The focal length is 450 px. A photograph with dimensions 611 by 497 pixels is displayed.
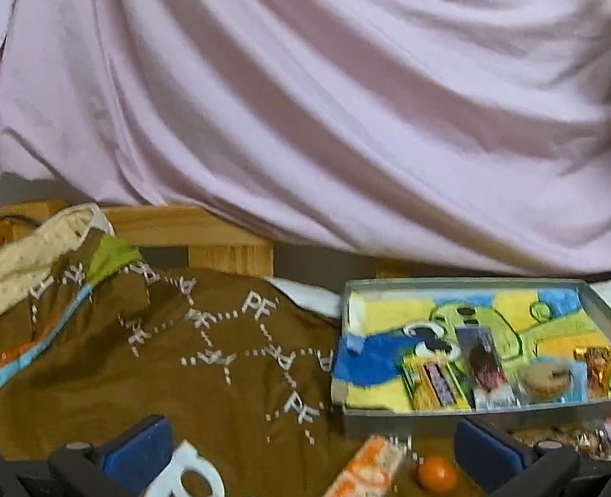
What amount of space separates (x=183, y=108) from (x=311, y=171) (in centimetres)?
19.9

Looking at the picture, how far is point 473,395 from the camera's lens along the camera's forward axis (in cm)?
39.5

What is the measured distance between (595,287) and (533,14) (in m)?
0.443

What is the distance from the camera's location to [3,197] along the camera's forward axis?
642mm

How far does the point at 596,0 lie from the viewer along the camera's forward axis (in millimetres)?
557

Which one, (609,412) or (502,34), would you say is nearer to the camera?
(609,412)

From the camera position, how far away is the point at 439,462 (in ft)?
1.022

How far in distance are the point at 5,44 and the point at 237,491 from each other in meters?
0.661

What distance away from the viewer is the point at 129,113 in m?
0.595

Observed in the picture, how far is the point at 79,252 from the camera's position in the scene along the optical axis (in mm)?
432

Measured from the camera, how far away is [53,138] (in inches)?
21.94

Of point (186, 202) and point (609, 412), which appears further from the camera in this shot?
point (186, 202)

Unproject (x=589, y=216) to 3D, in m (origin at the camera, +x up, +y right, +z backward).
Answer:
(0.064, 0.438, -0.583)

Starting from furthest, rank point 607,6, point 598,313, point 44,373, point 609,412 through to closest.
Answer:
point 607,6 → point 598,313 → point 609,412 → point 44,373

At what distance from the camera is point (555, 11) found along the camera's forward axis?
56.7cm

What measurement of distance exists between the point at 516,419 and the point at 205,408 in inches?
10.91

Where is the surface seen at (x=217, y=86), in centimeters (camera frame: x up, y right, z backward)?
(22.0, -11.7, -55.8)

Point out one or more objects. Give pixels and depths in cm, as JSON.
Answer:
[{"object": "shiny gold candy", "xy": [599, 366], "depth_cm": 40.2}, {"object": "blue wrapper", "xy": [545, 381], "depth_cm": 36.5}, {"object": "dark packet", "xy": [486, 369], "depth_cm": 42.0}, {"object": "yellow bar", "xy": [435, 387], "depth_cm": 41.2}, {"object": "small orange ball", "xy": [437, 474], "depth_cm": 30.3}]
